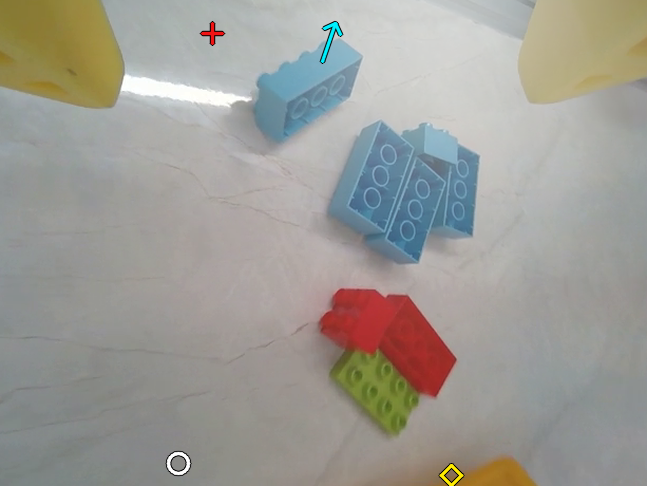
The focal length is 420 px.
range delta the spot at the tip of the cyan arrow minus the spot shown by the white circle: 7 cm
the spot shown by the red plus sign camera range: 22 cm
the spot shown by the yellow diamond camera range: 30 cm
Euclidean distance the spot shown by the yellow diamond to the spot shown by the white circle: 20 cm
